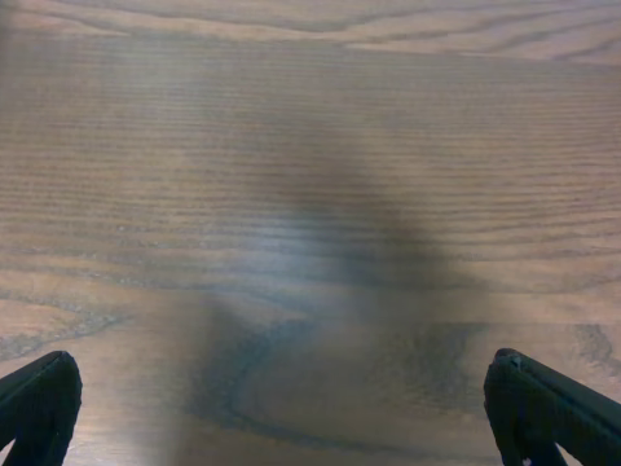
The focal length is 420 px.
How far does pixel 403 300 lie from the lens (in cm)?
19.7

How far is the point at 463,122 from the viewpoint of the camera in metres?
0.255

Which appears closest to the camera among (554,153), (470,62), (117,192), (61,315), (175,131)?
(61,315)

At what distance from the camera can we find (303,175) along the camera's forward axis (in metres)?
0.222

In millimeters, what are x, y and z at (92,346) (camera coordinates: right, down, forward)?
(-91, 47, 168)

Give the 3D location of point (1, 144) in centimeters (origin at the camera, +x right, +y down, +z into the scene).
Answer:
(-16.2, -4.7, 20.6)

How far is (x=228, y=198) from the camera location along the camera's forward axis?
8.24 inches

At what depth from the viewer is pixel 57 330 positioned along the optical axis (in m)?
0.169

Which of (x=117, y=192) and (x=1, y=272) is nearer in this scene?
(x=1, y=272)

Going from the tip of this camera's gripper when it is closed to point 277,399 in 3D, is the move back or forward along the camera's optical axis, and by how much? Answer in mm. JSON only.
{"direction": "forward", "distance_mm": 75}

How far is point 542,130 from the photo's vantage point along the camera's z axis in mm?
260

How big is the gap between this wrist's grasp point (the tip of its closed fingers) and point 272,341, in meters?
0.087

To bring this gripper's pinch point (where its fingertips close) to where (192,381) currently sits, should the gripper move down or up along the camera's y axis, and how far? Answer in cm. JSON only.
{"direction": "down", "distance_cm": 2.6}

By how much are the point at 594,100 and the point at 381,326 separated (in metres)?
0.215

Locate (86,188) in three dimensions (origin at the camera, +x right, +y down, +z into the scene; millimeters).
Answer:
(-112, -22, 201)

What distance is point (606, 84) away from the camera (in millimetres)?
287

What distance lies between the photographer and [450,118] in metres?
0.255

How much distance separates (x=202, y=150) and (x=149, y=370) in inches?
4.50

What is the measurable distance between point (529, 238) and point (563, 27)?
18.7 centimetres

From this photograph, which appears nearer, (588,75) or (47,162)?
(47,162)

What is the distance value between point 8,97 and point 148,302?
150 mm

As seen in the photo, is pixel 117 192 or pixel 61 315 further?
pixel 117 192

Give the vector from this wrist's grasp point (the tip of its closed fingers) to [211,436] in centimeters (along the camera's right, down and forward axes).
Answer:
(-3.1, 4.5, 6.5)

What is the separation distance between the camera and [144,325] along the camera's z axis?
0.575 ft

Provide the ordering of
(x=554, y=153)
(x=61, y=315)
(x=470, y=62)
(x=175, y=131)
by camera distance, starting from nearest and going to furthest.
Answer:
(x=61, y=315)
(x=175, y=131)
(x=554, y=153)
(x=470, y=62)

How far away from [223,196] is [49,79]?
0.424ft

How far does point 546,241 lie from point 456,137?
7.4 centimetres
